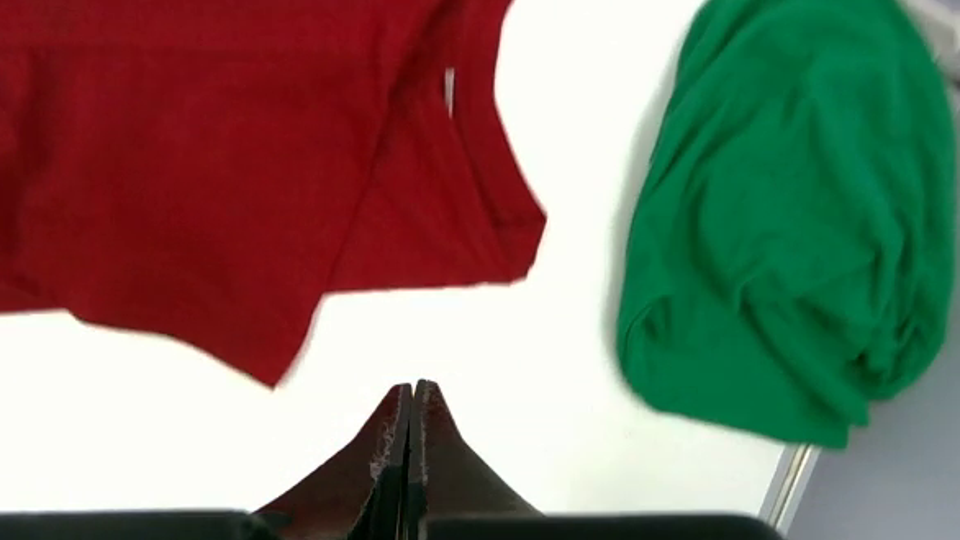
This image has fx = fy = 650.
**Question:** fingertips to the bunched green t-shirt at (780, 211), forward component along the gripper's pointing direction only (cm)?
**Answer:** ~18.3 centimeters

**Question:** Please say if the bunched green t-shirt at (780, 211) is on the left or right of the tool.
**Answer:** right

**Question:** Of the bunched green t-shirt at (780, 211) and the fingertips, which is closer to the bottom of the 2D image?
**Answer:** the fingertips

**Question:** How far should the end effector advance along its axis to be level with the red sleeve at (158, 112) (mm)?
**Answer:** ~211 millimeters

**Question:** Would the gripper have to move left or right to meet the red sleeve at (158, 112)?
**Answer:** left

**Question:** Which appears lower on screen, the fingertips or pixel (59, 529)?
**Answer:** pixel (59, 529)

